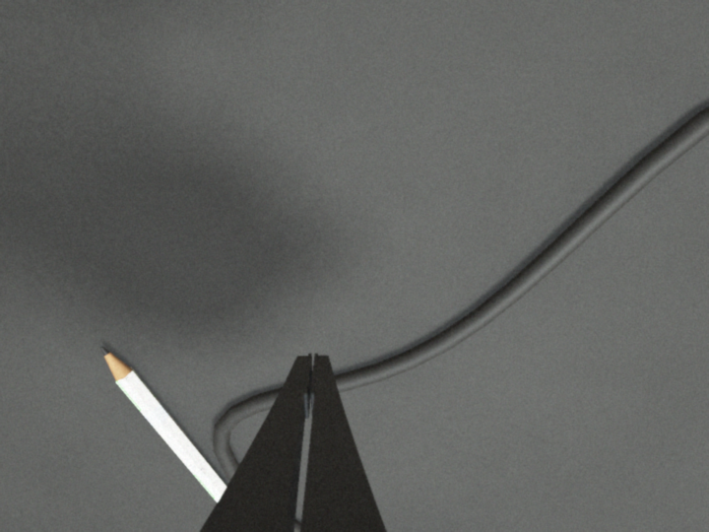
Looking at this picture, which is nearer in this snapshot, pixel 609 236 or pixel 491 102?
pixel 491 102

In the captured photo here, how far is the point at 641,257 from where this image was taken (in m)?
0.169

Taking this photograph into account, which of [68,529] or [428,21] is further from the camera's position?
[68,529]

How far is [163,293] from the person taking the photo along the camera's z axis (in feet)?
0.573

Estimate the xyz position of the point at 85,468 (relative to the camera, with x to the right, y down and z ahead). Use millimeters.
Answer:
(-115, 86, 215)

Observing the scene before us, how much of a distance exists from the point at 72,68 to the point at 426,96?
0.099 meters

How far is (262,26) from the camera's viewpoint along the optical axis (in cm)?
13.6

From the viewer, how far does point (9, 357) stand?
18.7 cm

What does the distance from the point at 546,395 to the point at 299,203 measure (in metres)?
0.122

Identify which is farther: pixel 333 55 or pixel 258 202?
pixel 258 202

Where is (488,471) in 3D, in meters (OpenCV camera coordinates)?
(0.058, 0.088, 0.218)

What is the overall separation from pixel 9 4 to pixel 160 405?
13.7 centimetres

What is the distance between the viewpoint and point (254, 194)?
158 mm

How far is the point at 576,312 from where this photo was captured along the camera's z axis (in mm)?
180

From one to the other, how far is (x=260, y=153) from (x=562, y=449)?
17.1 centimetres

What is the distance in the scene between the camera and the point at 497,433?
20.7cm

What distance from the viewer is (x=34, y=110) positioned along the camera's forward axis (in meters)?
0.146
